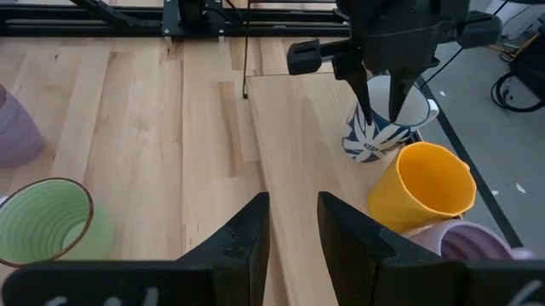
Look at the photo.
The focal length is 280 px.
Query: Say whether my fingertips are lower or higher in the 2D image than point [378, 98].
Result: Lower.
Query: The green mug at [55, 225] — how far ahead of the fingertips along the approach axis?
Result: Roughly 17.8 cm.
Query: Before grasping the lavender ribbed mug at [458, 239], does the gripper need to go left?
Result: No.
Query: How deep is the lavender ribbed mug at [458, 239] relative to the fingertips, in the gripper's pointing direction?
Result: Roughly 13.9 cm.
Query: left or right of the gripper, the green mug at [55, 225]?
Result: Left.
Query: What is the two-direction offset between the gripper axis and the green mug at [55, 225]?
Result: 26.4 cm left / 13.6 cm down.
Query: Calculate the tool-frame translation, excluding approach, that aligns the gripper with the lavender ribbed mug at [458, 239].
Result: 18.3 cm right / 12.5 cm down.
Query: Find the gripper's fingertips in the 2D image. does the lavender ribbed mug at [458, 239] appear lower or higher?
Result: Lower.
